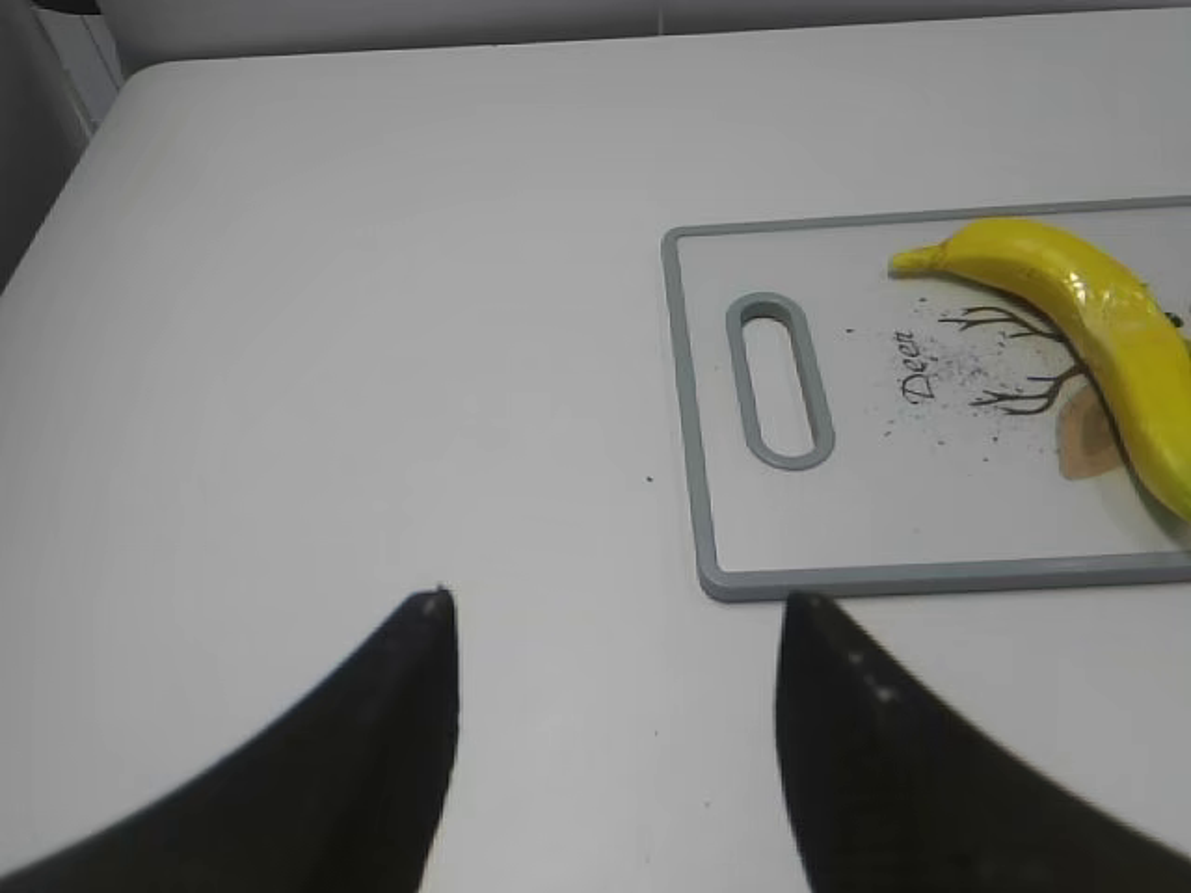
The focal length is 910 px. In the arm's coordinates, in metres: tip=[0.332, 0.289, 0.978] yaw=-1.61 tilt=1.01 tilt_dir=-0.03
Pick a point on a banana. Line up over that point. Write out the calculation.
Banana: pixel (1123, 335)
Spot straight below the gripper: below the picture
Gap right in the picture: about 0.224 m
Gap up in the picture: about 0.230 m
Picture right, in the arm's axes = (cos(yaw), sin(yaw)) = (cos(-1.61), sin(-1.61)) = (-0.039, -0.999)
Picture up, in the arm's axes = (-sin(yaw), cos(yaw)) = (0.999, -0.039)
Move = gap right * picture right + gap up * picture up = 0.224 * (-0.039, -0.999) + 0.230 * (0.999, -0.039) = (0.221, -0.233) m
Goal = tip + move = (0.332, 0.289) + (0.221, -0.233) = (0.553, 0.056) m
Distance to move = sqrt(0.221^2 + (-0.233)^2) = 0.321 m
Lined up already (within 0.02 m)? 0.321 >= 0.02, so no
